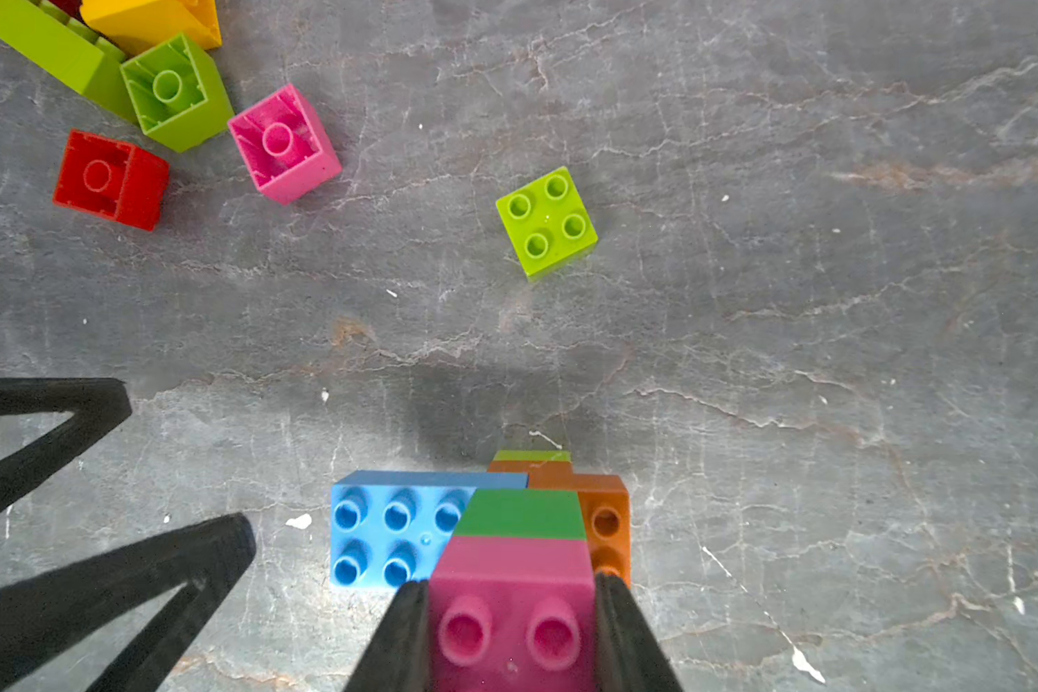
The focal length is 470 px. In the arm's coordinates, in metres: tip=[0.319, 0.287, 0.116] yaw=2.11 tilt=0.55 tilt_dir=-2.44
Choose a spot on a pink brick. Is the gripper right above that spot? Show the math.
Pink brick: pixel (509, 652)
Spot straight below the gripper: (512, 603)
Error right in the image ≈ 0.001 m
Error up in the image ≈ -0.003 m
Image right, in the arm's axes = (cos(yaw), sin(yaw)) = (cos(2.11), sin(2.11)) = (-0.513, 0.858)
Image up, in the arm's axes = (-sin(yaw), cos(yaw)) = (-0.858, -0.513)
Move = error right × image right + error up × image up = 0.001 × (-0.513, 0.858) + (-0.003) × (-0.858, -0.513) = (0.002, 0.002) m
Target = tip + move = (0.319, 0.287) + (0.002, 0.002) = (0.321, 0.289) m
Distance to move = √(0.002² + 0.002²) = 0.003 m
Lined up (within 0.02 m)? 0.003 < 0.02, so yes
